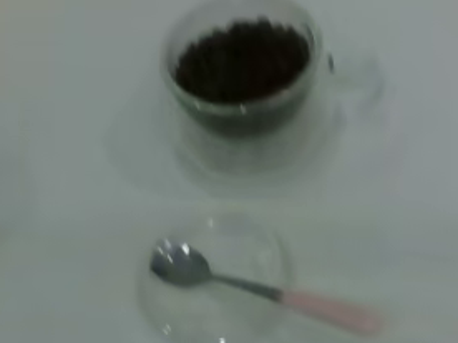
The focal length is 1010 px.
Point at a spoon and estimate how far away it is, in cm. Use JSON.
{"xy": [178, 264], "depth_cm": 56.3}
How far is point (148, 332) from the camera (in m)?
0.546
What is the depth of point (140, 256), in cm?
57.2
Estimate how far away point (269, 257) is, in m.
0.559
